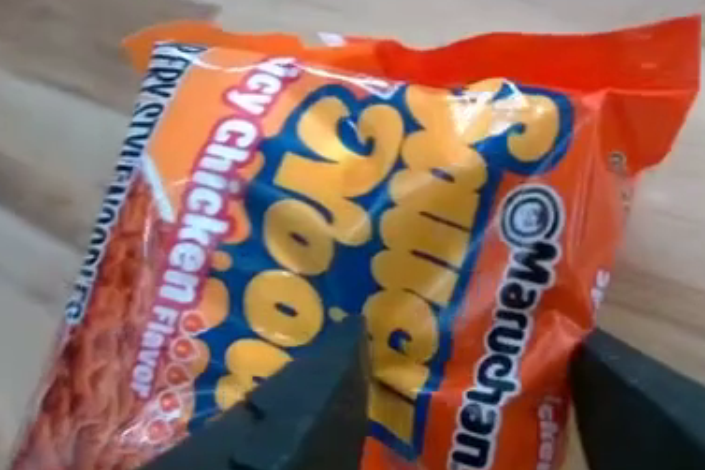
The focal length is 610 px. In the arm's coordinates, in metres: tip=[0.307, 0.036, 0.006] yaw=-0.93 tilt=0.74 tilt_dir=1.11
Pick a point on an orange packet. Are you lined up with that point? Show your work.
Orange packet: at (363, 193)
Where the gripper would land, going straight down: (470, 355)
Gap right in the image: about -0.012 m
Gap up in the image: about 0.025 m
Image right, in the arm's axes = (cos(yaw), sin(yaw)) = (cos(-0.93), sin(-0.93)) = (0.598, -0.802)
Image up, in the arm's axes = (-sin(yaw), cos(yaw)) = (0.802, 0.598)
Move = gap right * image right + gap up * image up = -0.012 * (0.598, -0.802) + 0.025 * (0.802, 0.598) = (0.013, 0.025) m
New position = tip + move = (0.307, 0.036) + (0.013, 0.025) = (0.320, 0.061) m
Length of the move = sqrt(0.013^2 + 0.025^2) = 0.028 m
Lined up (within 0.02 m)? 0.028 >= 0.02, so no
